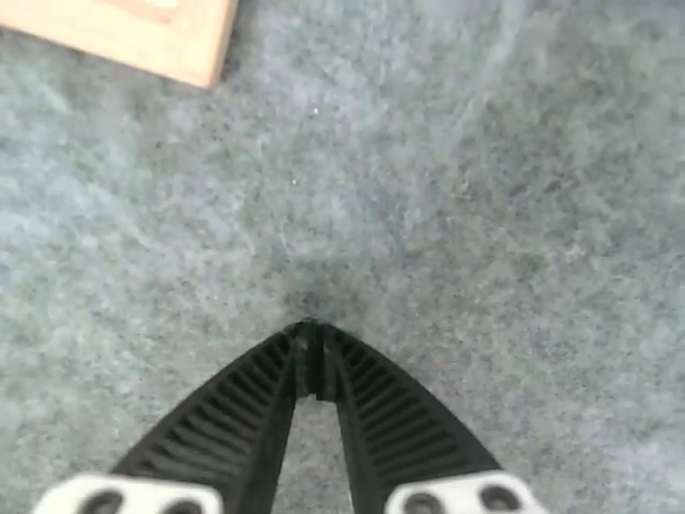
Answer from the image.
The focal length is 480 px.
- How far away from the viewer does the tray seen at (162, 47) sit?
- About 0.090m.
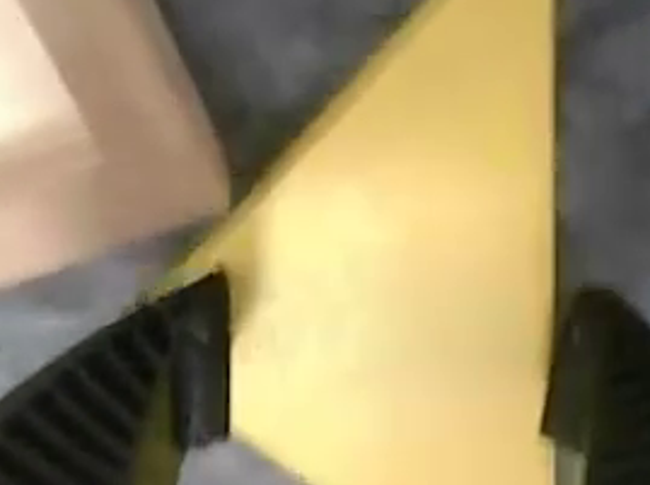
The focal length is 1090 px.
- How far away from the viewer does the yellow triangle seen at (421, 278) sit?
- About 0.118m.
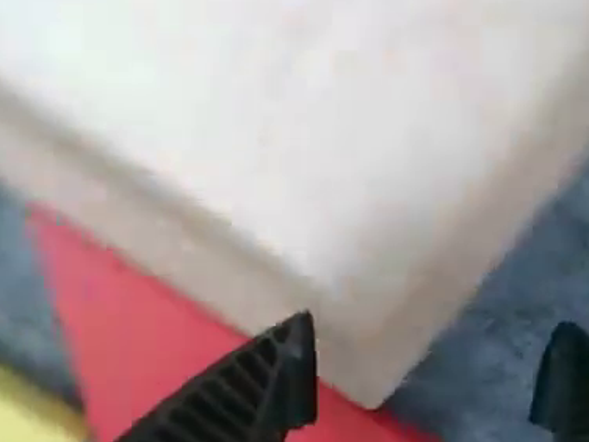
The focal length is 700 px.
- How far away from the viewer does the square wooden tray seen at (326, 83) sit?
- About 0.125m.
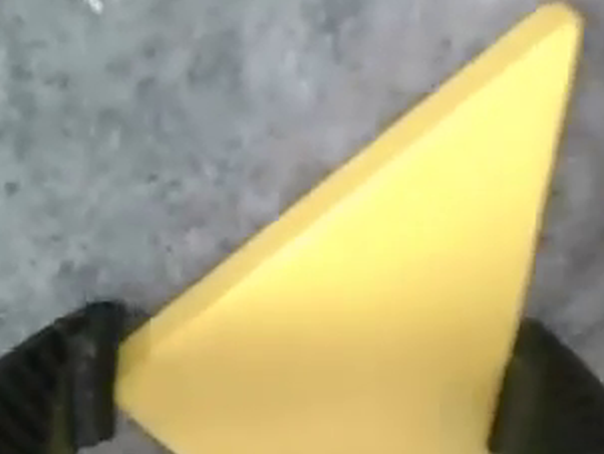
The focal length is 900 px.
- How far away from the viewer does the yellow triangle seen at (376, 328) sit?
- About 0.108m.
